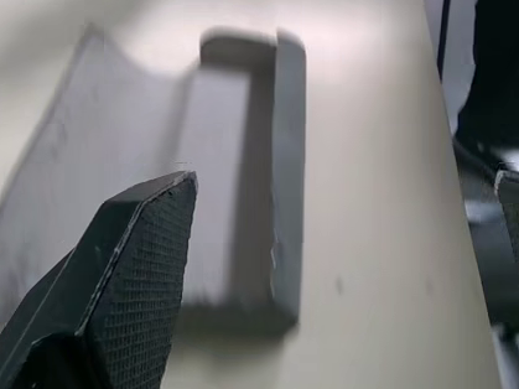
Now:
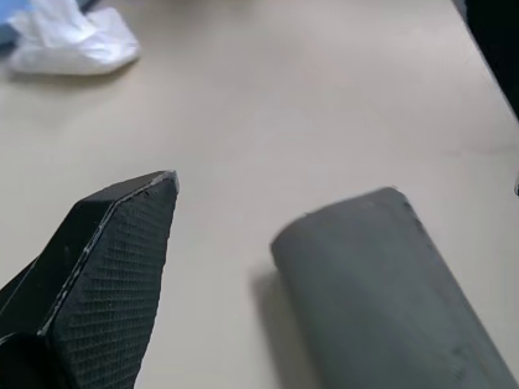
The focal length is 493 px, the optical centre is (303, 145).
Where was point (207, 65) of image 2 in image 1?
out of view
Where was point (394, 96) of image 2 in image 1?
[343, 3]
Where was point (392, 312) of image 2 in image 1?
[278, 96]
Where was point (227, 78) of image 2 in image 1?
out of view
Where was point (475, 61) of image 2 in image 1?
out of view
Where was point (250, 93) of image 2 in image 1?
out of view
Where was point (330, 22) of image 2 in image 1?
out of view
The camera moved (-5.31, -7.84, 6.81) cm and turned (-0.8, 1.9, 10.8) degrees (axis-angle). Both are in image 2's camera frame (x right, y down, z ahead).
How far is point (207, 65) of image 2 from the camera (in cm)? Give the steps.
In image 1: out of view, so can't triangulate
Depth by eye ≈ 30.3 cm
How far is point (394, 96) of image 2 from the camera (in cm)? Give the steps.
In image 1: (343, 3)
Lens distortion: small
Corrected for the turn = (343, 3) rotated by (0.8, -1.9, -10.8) degrees = (299, -8)
Shift in y = -8 - 96 = -104 px
Pixels from centre = -8 - 145 = -153 px
Depth = (focal length × move down - pixels from centre × move ahead) / shift = (493 × (-7.84) - (-153) × 6.81) / (-104) = (-3865.12 - (-1041.93)) / (-104) = -2823.19 / (-104) = 27.1 cm
